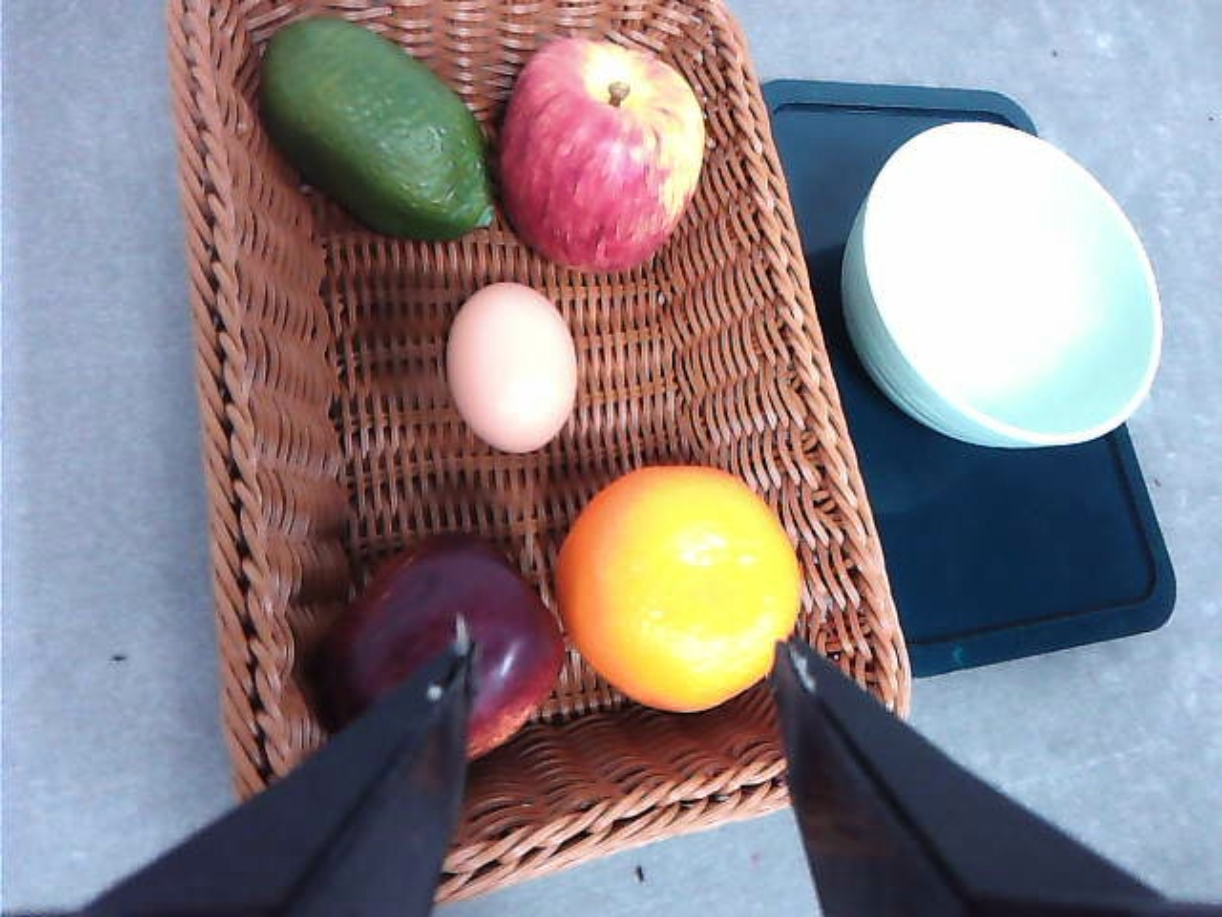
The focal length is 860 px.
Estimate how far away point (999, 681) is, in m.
0.36
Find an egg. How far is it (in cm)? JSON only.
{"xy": [512, 365], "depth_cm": 28.0}
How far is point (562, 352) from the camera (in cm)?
29.0
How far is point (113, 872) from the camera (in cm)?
25.4
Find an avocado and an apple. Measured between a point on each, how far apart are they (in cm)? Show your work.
Avocado: at (377, 128), depth ≈ 27.5 cm
Apple: at (602, 151), depth ≈ 27.7 cm
Gap in the image plane ≈ 7.1 cm
Depth gap = 27.7 - 27.5 = 0.2 cm
Distance = sqrt(gap in the image plane^2 + depth gap^2) = sqrt(7.1^2 + 0.2^2) = 7.1 cm
